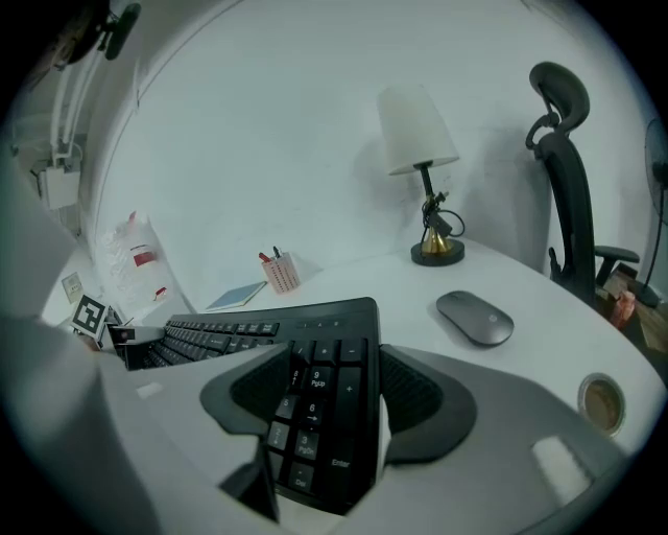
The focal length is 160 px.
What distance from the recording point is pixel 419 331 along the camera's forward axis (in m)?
0.183

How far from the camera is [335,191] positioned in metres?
0.423

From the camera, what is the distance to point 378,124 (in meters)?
0.338

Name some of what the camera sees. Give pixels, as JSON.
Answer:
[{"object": "keyboard", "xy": [230, 332]}]

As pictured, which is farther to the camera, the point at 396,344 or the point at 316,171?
the point at 316,171

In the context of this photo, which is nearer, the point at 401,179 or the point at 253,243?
the point at 401,179

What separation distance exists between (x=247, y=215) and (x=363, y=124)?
0.451 metres

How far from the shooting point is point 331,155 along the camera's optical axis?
0.386m

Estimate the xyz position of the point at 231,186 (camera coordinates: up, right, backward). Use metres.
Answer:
(0.270, -0.352, -0.449)

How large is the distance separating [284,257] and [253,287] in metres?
0.221

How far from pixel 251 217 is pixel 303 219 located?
0.187m

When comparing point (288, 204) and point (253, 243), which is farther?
point (253, 243)

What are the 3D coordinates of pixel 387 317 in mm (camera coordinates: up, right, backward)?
(-79, 82, -229)

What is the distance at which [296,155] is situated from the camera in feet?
1.297

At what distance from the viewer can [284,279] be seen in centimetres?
42.2

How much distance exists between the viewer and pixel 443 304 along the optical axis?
0.628 ft

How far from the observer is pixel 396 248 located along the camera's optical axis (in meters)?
0.457

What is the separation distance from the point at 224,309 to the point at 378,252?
0.524m
